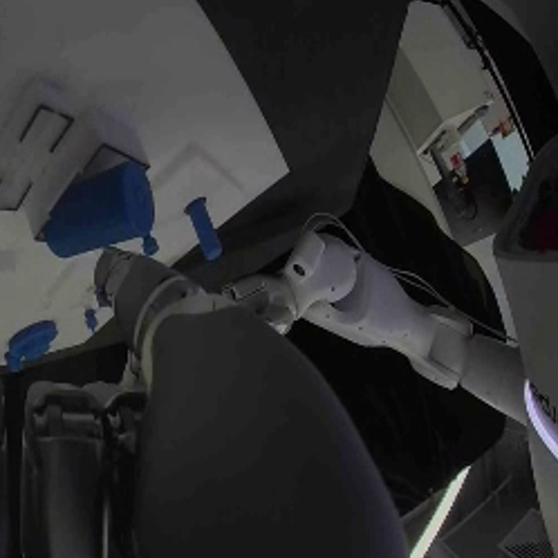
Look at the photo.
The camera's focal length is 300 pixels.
Q1. Could you check if pixel column 220, row 43 is closer to the camera than 9 in? Yes or no?
A1. Yes

Q2. Could you check if pixel column 413, row 187 is closer to the camera than 140 in? Yes or no?
A2. Yes

Q3. Could you check if pixel column 254, row 171 is closer to the camera than 30 in? Yes or no?
A3. Yes

Q4. Could you check if pixel column 200, row 25 is closer to the camera than 2 in? Yes or no?
A4. No

